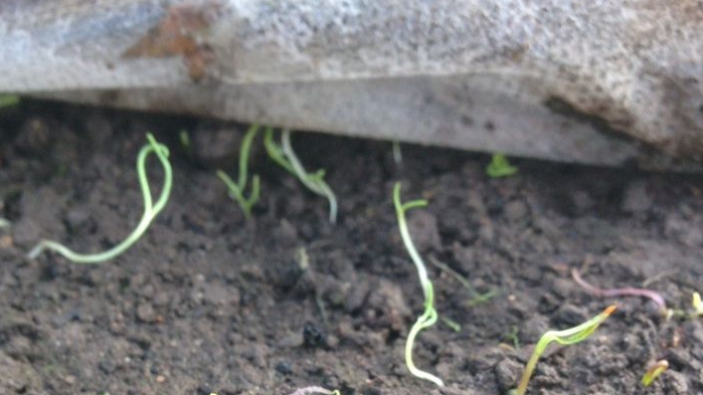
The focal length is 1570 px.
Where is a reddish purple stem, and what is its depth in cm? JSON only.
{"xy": [622, 291], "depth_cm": 33.5}
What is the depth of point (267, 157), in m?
0.38
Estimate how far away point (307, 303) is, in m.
0.35
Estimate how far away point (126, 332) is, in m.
0.34
